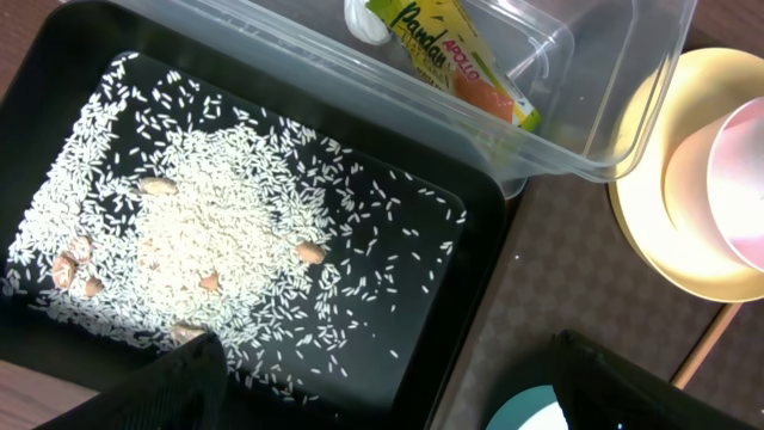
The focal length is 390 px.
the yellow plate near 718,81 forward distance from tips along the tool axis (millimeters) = 236
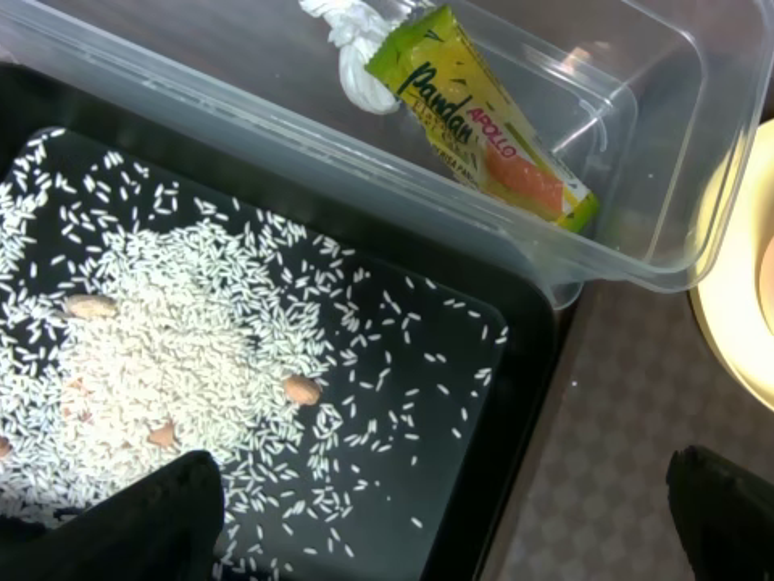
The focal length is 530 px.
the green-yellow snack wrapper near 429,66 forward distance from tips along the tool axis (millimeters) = 182
